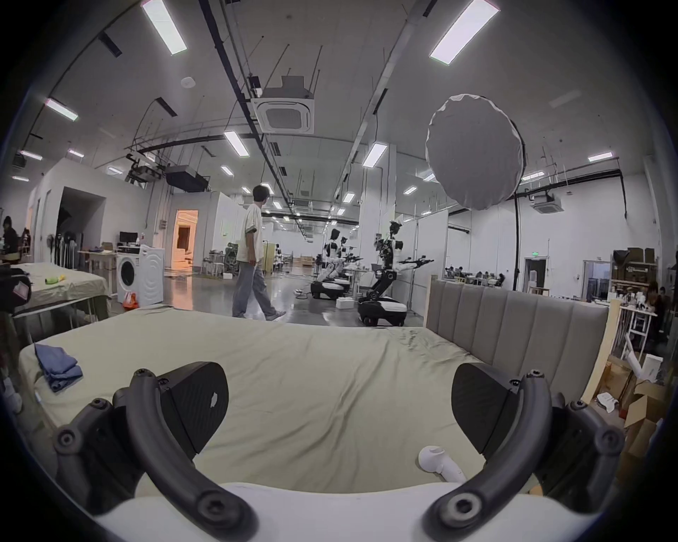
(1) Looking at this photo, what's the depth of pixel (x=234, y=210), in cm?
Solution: 739.9 cm
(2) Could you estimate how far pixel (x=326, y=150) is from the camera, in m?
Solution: 6.750 m
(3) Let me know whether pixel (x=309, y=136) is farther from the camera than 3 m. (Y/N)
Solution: Y
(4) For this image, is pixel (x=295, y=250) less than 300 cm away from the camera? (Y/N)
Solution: N
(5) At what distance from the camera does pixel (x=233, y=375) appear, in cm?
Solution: 54.3 cm
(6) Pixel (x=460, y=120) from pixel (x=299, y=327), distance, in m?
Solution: 1.734 m
